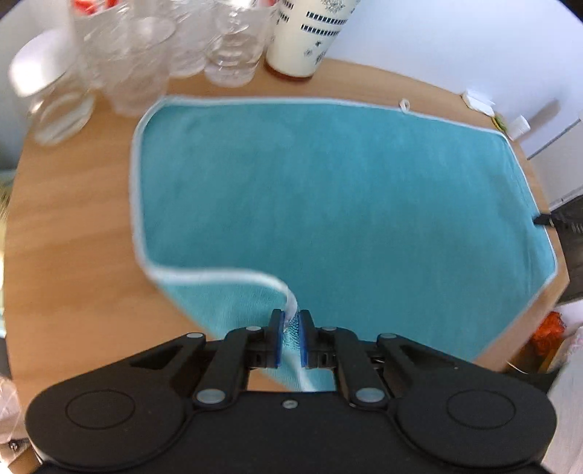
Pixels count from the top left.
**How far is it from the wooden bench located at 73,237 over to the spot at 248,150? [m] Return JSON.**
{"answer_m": 0.16}

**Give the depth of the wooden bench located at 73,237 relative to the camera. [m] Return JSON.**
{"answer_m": 0.15}

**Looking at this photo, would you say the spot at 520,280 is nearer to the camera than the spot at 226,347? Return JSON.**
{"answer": false}

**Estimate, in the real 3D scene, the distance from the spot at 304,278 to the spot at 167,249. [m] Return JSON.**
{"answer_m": 0.10}

